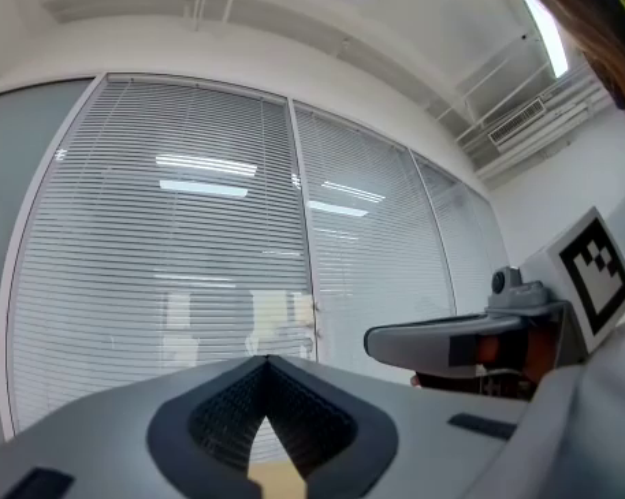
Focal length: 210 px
### Is the point at (346, 103) in excess of 300 cm from the lens? Return a boolean.
false

### Is the point at (297, 256) nearer the camera than the point at (131, 278) is? Return a boolean.
false

### Need depth of the point at (352, 100) from the camera.
147.0 cm

